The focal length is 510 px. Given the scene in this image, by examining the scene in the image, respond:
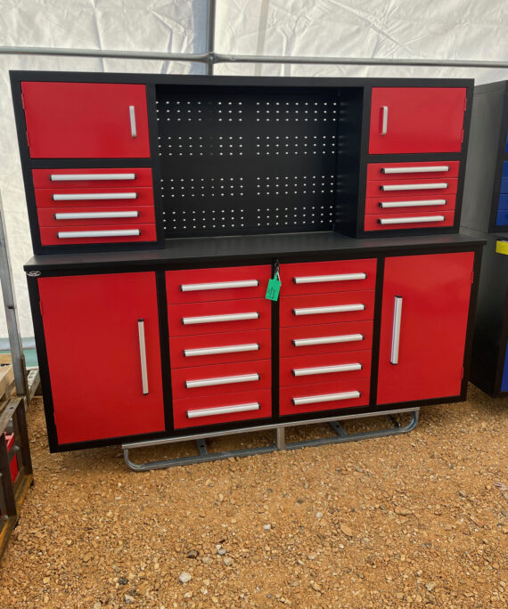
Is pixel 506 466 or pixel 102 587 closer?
pixel 102 587

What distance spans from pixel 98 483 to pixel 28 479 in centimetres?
30

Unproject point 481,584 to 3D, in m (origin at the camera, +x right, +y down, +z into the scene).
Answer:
(0.79, 0.97, 1.77)

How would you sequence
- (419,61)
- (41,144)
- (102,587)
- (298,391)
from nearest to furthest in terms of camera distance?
(102,587) < (41,144) < (298,391) < (419,61)

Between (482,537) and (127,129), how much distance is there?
7.22 ft

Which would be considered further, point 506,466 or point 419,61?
point 419,61

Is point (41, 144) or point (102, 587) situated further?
point (41, 144)

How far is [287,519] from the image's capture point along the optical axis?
2.10 meters

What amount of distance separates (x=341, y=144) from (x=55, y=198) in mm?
1452

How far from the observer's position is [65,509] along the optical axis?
2158 mm

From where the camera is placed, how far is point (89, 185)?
2.20 meters

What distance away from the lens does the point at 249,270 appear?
2268mm

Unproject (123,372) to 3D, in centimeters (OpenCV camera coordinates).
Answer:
(-58, 30, 226)

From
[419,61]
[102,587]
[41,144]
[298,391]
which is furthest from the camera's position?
[419,61]

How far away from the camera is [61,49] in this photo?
258 centimetres

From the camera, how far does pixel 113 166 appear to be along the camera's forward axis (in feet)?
7.22

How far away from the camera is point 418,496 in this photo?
223cm

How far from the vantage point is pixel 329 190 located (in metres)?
2.80

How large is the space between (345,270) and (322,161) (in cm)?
71

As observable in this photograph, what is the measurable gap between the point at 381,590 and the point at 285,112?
217 cm

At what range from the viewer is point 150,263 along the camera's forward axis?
7.08ft

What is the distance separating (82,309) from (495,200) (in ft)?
7.35

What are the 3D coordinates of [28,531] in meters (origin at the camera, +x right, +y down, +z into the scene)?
(-0.89, 0.91, 2.03)
